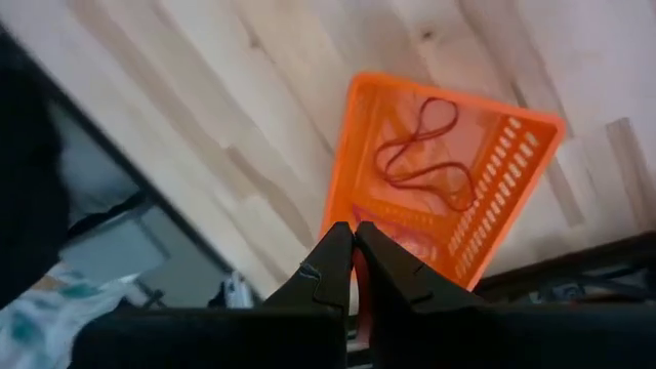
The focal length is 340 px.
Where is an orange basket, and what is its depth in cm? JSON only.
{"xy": [447, 214], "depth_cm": 27.0}
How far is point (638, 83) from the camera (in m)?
0.195
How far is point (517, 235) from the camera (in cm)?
26.5
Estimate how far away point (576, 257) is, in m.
0.256
